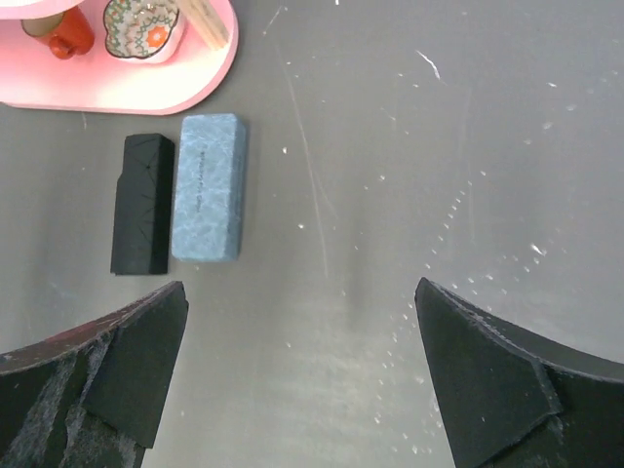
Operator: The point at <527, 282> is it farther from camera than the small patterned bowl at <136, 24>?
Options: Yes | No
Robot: No
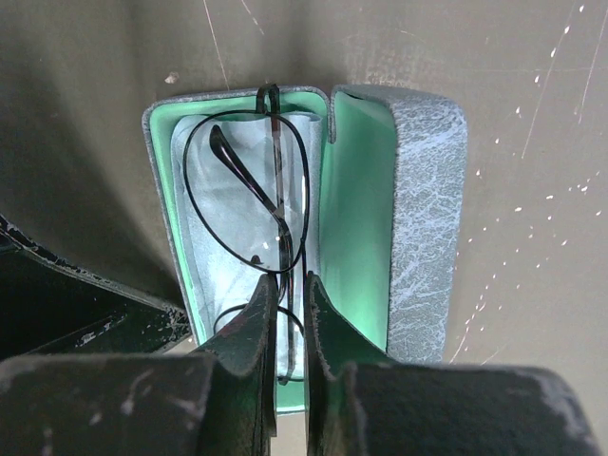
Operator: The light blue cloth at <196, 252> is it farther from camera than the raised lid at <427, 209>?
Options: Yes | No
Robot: Yes
